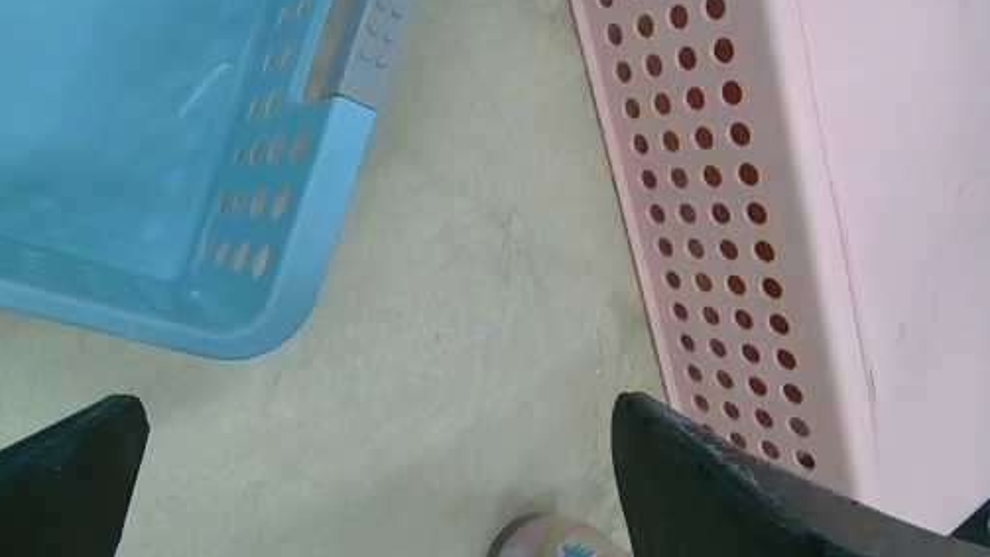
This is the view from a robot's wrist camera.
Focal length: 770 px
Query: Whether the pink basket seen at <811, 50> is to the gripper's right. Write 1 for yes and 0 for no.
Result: 1
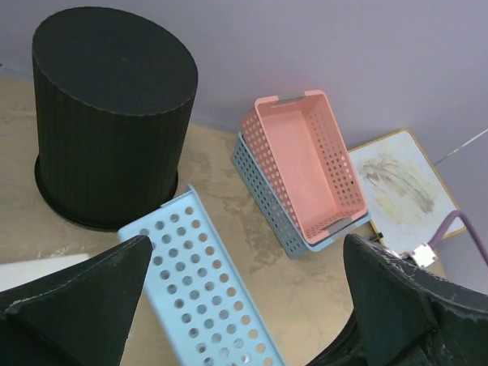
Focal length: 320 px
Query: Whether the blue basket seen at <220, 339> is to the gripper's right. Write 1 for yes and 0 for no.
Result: 0
